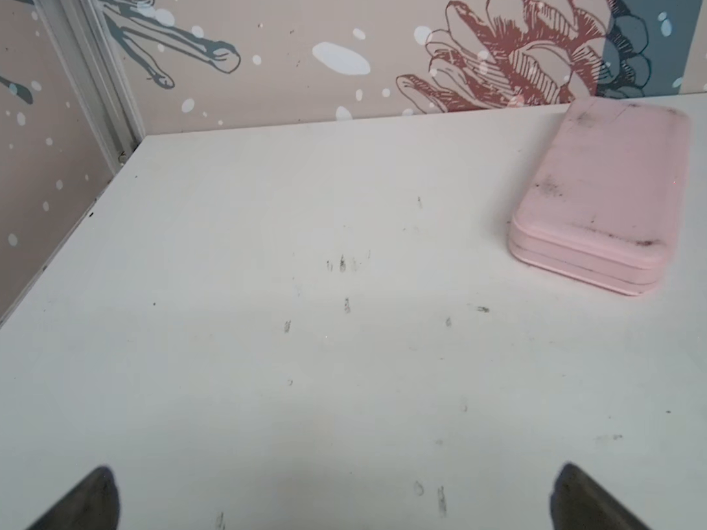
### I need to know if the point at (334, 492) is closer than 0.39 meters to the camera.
yes

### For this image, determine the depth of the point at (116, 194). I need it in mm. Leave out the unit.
398

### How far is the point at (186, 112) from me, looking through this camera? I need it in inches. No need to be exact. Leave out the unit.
20

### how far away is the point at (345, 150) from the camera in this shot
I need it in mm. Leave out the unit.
420

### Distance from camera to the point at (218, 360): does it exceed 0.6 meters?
no

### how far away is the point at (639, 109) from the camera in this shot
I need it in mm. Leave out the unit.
368

